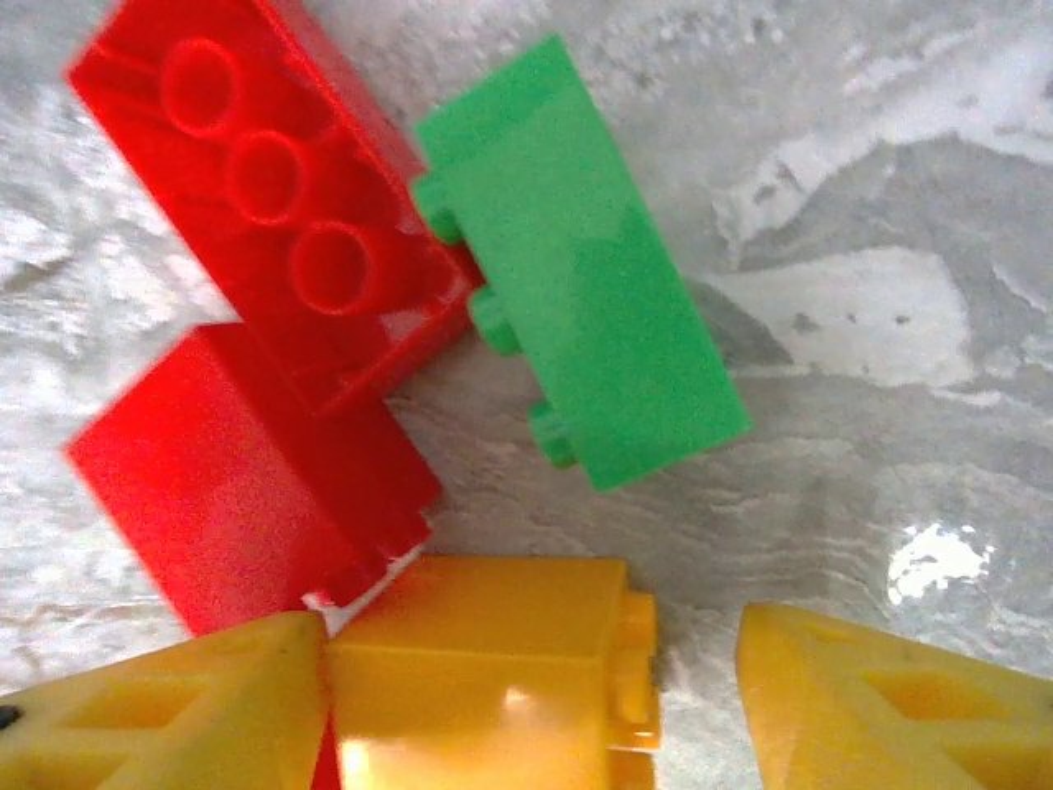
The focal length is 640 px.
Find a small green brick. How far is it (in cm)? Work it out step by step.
Position in the image: (528, 181)
Opposite edges: (474, 89), (661, 468)
Apparent size = √((661 - 474)² + (468 - 89)²) = 423 px
Actual size ≈ 4.7 cm
Depth = focal length × actual size / apparent size = 640 × 4.7 / 423 = 7.1 cm
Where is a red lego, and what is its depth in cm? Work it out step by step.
Position in the image: (242, 119)
Opposite edges: (189, 246), (379, 107)
Apparent size = √((379 - 189)² + (246 - 107)²) = 235 px
Actual size ≈ 3.5 cm
Depth = focal length × actual size / apparent size = 640 × 3.5 / 235 = 9.5 cm
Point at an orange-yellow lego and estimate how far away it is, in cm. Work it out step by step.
Position in the image: (491, 673)
Opposite edges: (331, 673), (649, 673)
Apparent size = 649 - 331 = 318 px
Actual size ≈ 4.3 cm
Depth = focal length × actual size / apparent size = 640 × 4.3 / 318 = 8.7 cm
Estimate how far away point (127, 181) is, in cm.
12.0
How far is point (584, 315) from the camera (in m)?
0.071
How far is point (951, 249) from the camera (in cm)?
8.9
